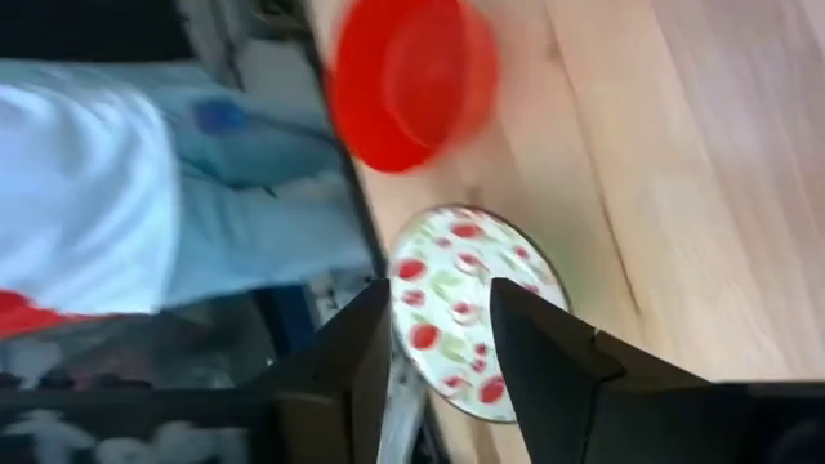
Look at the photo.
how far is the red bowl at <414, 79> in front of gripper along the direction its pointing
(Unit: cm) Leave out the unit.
20.9

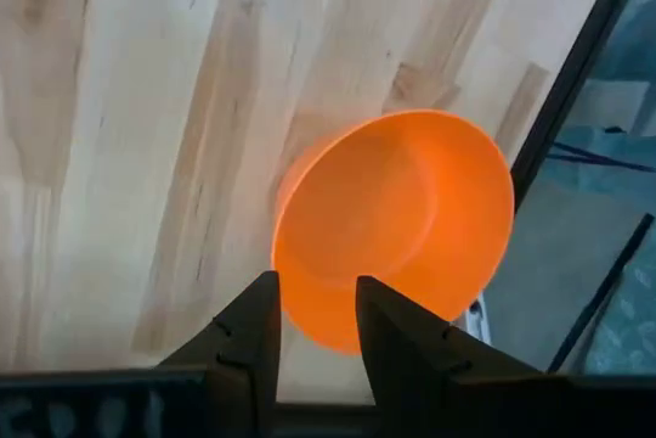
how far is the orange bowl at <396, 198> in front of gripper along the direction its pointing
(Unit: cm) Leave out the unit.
10.9

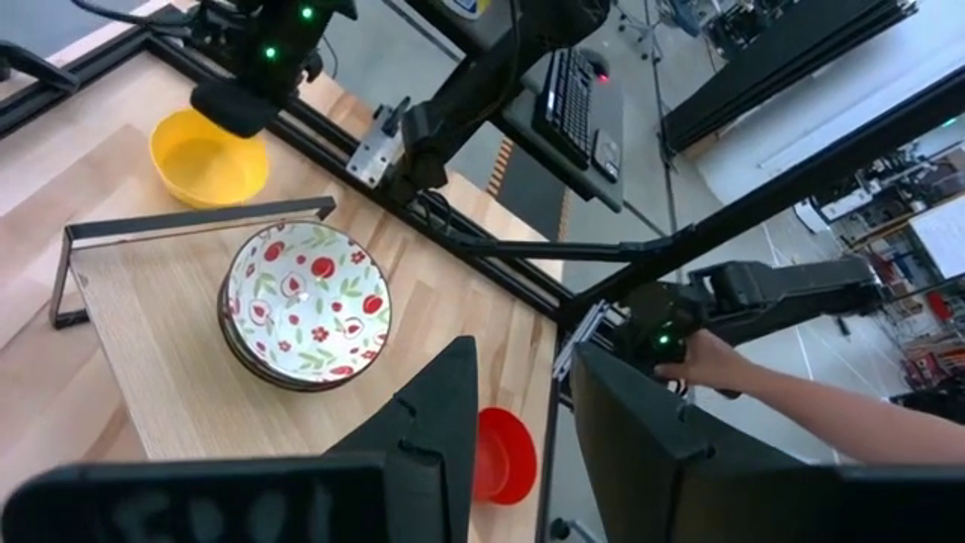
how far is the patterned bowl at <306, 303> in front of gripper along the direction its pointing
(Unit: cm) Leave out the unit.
25.9

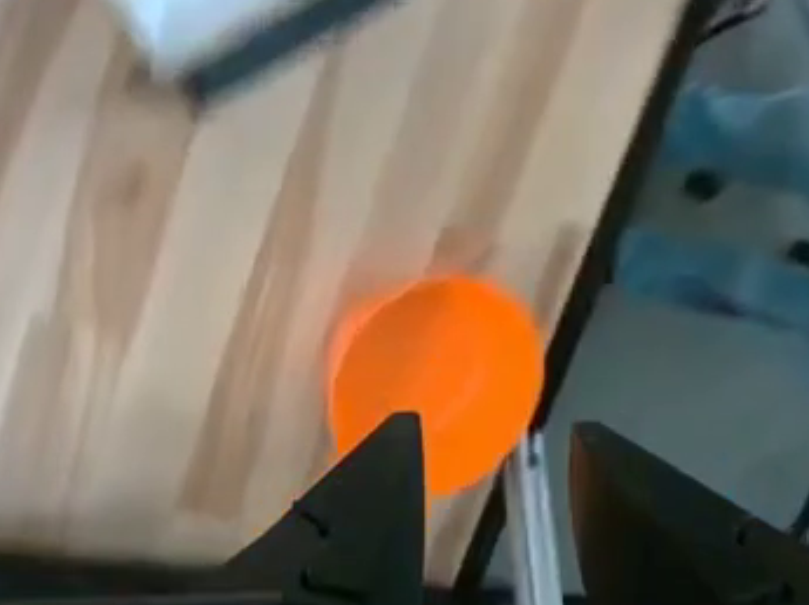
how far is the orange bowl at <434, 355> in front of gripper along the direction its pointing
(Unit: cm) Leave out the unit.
29.5

